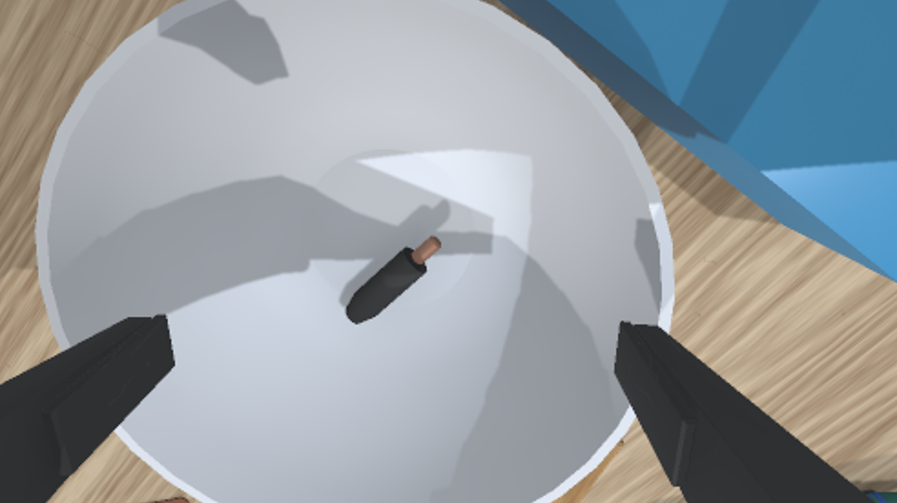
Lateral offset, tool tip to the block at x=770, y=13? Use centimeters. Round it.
right: 9 cm

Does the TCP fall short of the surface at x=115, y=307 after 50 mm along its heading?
nope

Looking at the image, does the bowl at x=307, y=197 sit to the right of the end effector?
nope

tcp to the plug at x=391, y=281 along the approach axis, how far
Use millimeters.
about 50 mm

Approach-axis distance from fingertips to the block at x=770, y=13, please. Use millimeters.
about 17 mm

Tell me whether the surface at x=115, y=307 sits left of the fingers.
yep

